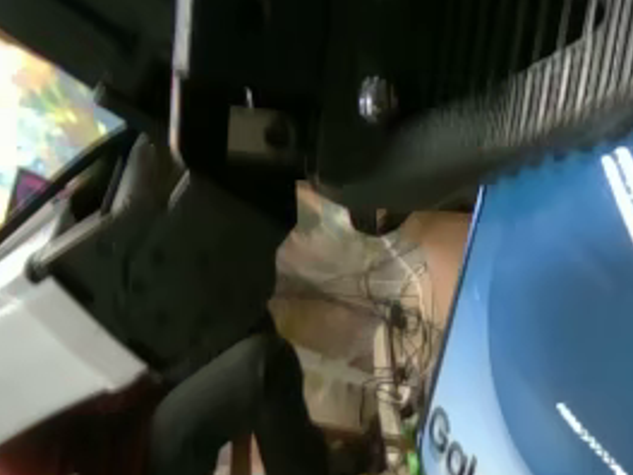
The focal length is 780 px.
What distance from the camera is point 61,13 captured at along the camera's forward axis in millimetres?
219

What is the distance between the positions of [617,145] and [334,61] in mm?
60

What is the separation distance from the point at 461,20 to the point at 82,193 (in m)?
0.186

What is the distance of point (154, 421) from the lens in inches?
70.66

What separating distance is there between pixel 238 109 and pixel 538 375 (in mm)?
81

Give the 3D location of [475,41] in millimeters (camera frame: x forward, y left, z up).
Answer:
(122, -25, 30)

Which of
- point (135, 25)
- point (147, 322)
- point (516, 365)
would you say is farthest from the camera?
point (147, 322)

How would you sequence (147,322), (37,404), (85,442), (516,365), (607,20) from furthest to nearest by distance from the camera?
(85,442)
(37,404)
(147,322)
(516,365)
(607,20)

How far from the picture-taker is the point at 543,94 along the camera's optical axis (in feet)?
0.362

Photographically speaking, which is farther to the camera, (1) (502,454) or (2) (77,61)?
(2) (77,61)

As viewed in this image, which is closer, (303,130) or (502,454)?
(502,454)

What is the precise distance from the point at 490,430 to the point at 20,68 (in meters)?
2.596

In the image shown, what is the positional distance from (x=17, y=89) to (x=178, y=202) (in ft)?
8.180

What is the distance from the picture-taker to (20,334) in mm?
263

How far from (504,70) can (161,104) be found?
13.9 centimetres

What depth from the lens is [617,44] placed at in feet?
0.323

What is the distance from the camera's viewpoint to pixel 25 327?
0.261 m

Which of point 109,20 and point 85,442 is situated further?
point 85,442

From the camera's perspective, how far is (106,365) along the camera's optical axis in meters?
0.264

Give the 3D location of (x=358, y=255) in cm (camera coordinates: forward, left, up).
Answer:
(316.3, -17.6, -7.6)

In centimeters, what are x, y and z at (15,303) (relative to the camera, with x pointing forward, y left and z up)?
(25.8, 9.5, -2.2)

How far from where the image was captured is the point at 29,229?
0.285 m

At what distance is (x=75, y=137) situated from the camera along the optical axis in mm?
2591
